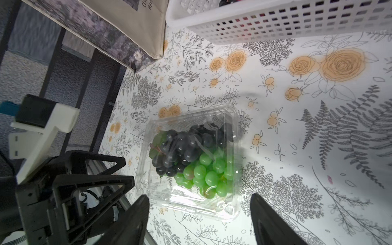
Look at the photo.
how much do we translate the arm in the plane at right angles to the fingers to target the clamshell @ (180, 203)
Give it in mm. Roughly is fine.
left by 34, then down by 155

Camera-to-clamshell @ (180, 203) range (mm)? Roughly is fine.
259

